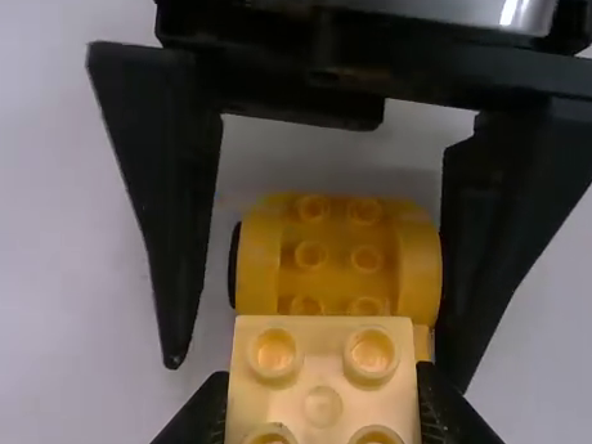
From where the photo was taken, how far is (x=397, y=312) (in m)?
0.118

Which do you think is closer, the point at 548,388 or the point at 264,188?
the point at 548,388

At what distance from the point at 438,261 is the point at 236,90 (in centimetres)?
7.3

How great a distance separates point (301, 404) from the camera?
0.085 metres

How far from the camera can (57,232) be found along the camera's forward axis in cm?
17.5

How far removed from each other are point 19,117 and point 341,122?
13.1 centimetres

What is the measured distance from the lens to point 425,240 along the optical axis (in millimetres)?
121

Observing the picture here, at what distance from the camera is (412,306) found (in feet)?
0.387

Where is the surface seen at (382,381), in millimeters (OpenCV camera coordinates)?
(15, 27, 85)

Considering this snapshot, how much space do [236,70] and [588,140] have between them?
0.087 metres

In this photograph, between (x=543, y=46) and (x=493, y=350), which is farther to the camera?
(x=493, y=350)

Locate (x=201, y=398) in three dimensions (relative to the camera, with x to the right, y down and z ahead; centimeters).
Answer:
(-1.5, 2.8, 8.0)

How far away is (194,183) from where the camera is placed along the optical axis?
119 millimetres

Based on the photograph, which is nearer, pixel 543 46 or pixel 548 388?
pixel 543 46

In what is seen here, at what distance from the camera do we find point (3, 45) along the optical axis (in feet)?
0.727

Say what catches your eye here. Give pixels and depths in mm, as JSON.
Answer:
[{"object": "pale yellow four-stud block", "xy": [323, 406], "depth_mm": 84}]

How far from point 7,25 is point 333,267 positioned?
0.200 meters

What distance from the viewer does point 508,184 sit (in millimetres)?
116
